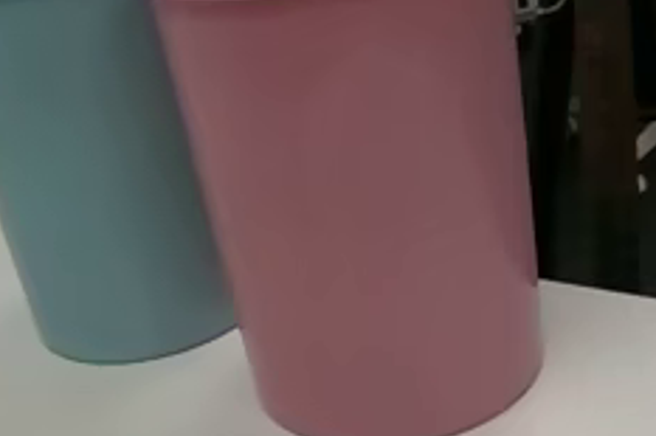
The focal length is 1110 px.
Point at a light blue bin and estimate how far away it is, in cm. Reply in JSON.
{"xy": [68, 94], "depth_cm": 55.1}
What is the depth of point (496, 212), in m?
0.482
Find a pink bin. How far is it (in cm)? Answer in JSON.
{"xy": [353, 119], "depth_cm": 43.7}
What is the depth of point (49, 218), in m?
0.587
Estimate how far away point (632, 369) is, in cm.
52.9
